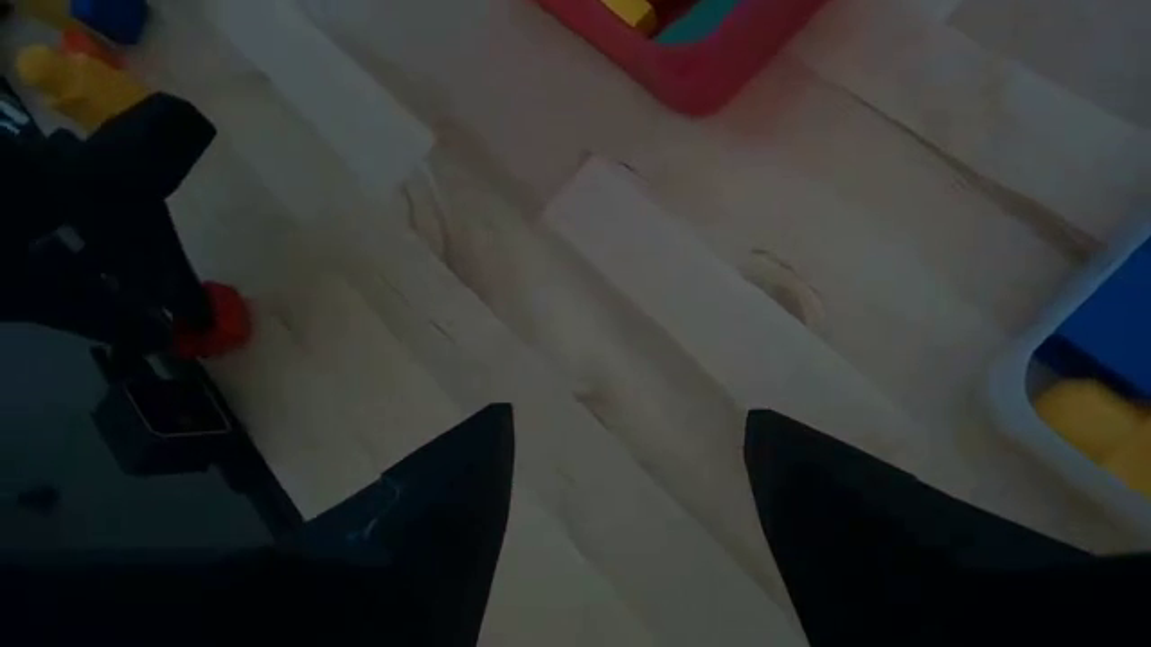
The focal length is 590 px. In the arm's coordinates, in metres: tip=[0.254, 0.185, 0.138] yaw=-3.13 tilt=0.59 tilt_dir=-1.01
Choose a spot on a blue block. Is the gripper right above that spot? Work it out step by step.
Blue block: pixel (1097, 347)
Spot straight below the gripper: (722, 414)
Error right in the picture ≈ 0.121 m
Error up in the picture ≈ 0.023 m
Picture right, in the arm's axes = (cos(yaw), sin(yaw)) = (cos(-3.13), sin(-3.13)) = (-1.000, -0.012)
Picture up, in the arm's axes = (-sin(yaw), cos(yaw)) = (0.012, -1.000)
Move = error right · picture right + error up · picture up = 0.121 · (-1.000, -0.012) + 0.023 · (0.012, -1.000) = (-0.121, -0.024) m
New position = tip + move = (0.254, 0.185) + (-0.121, -0.024) = (0.133, 0.161) m
Length of the move = √((-0.121)² + (-0.024)²) = 0.123 m
Lined up (within 0.02 m)? 0.123 ≥ 0.02, so no
